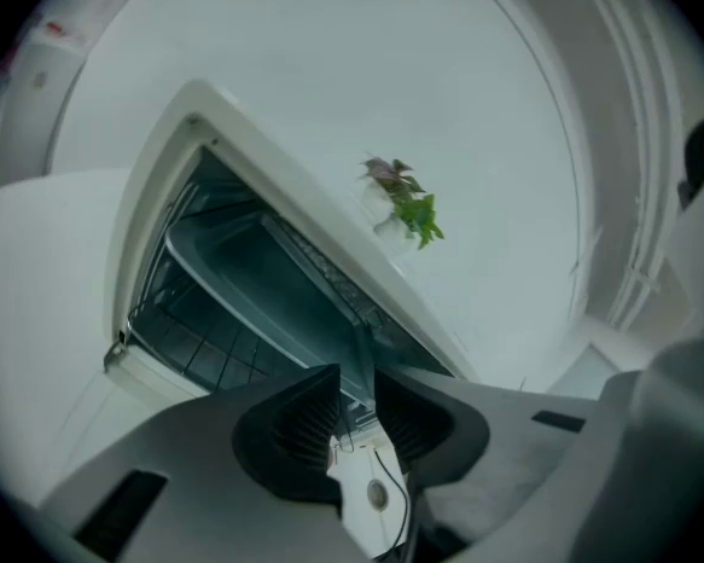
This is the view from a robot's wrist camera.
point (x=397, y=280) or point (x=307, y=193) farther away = Point (x=397, y=280)
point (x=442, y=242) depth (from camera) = 41 centimetres
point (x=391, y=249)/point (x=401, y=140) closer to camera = Point (x=391, y=249)
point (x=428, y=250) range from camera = 40 centimetres
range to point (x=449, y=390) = 6 centimetres
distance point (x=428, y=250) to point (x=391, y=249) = 20 centimetres
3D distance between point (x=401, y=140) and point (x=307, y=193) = 40 centimetres
